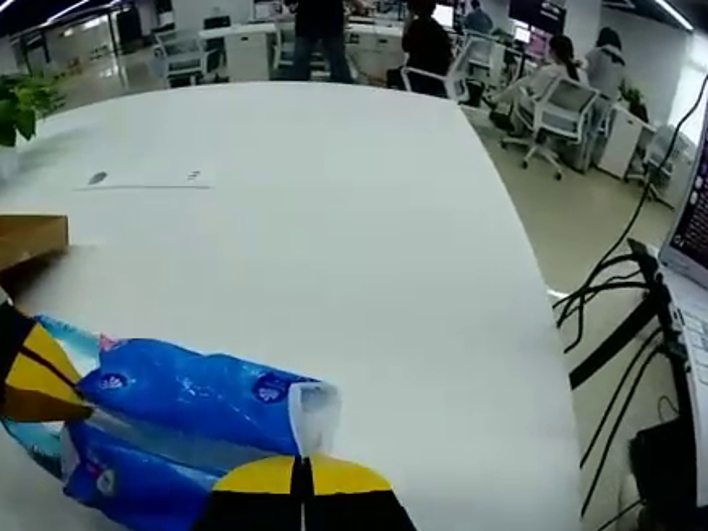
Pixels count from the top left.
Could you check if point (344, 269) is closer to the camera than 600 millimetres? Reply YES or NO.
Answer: YES
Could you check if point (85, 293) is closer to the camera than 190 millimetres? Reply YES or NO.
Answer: NO
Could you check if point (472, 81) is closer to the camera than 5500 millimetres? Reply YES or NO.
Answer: YES
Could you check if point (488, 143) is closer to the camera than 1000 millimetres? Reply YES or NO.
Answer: NO
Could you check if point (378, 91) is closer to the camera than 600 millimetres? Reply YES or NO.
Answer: NO
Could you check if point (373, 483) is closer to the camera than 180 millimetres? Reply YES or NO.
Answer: YES
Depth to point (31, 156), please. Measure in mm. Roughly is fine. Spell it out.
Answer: six hundred eight millimetres
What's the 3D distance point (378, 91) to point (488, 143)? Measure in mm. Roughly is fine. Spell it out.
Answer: two thousand two hundred one millimetres
